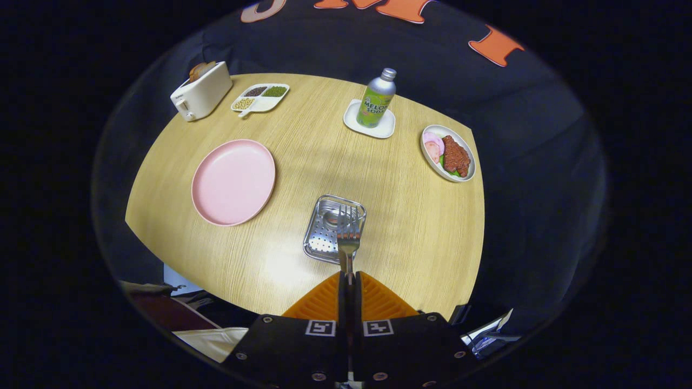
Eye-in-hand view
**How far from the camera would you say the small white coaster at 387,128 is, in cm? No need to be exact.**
41cm.

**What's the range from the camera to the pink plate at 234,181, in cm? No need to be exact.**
31cm.

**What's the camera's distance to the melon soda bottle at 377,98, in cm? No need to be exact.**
29cm.

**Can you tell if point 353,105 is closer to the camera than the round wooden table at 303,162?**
No.

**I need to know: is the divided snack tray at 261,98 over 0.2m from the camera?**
Yes.

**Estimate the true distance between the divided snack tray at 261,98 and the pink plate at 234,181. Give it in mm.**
295mm.

